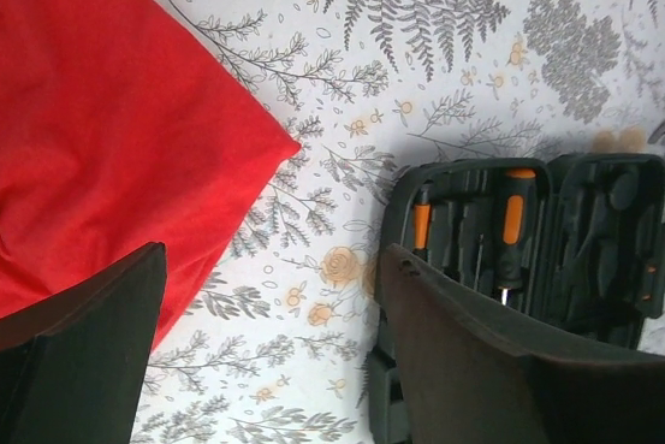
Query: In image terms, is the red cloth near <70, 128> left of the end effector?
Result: yes
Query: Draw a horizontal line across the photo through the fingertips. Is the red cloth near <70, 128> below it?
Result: no
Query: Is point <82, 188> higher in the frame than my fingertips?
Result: yes
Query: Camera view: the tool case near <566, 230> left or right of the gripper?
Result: right
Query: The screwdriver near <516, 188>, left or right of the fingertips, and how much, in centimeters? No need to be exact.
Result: 18cm to the right
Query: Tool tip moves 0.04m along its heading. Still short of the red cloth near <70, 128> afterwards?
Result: yes
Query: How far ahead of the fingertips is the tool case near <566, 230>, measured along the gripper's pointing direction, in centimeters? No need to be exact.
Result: 15cm
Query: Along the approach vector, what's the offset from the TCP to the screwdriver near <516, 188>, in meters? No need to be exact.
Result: 0.14m
